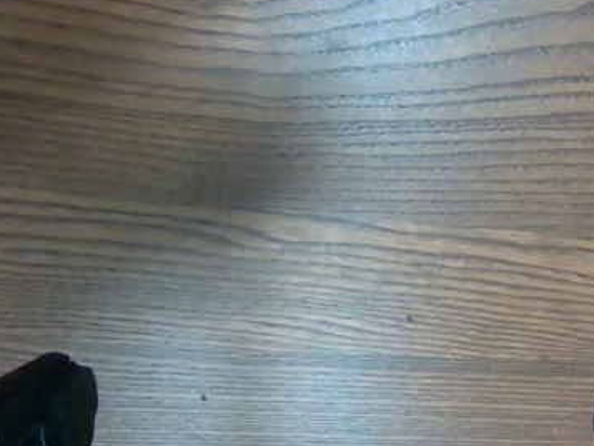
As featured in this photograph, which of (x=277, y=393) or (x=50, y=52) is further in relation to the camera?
(x=277, y=393)

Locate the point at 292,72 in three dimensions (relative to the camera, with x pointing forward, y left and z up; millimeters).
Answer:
(226, 2, 63)

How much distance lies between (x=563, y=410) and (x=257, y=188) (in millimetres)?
221

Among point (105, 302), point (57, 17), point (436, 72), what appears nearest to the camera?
point (57, 17)

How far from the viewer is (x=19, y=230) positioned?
0.783ft

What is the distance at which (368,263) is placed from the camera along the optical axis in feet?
0.853

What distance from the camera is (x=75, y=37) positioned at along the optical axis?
214 mm

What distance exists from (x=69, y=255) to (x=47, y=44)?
89mm

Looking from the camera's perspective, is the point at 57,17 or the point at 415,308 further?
the point at 415,308

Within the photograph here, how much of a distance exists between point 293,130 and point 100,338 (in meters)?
0.131

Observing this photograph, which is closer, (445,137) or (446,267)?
(445,137)

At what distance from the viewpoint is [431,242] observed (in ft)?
0.851

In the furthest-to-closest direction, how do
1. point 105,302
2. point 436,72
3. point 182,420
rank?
point 182,420 → point 105,302 → point 436,72

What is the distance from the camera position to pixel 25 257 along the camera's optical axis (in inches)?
9.56

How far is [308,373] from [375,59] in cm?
15.7

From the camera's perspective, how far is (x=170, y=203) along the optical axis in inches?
9.47

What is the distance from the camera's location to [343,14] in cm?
21.9

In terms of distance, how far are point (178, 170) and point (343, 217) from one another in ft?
0.250

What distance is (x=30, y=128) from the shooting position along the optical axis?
22.5cm

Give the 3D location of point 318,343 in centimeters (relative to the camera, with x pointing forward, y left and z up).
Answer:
(27.2, -1.1, -6.0)

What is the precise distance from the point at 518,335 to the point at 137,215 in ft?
0.665

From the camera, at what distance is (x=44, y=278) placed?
24.7 cm

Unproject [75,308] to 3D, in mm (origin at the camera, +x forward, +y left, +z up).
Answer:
(253, 99, -38)
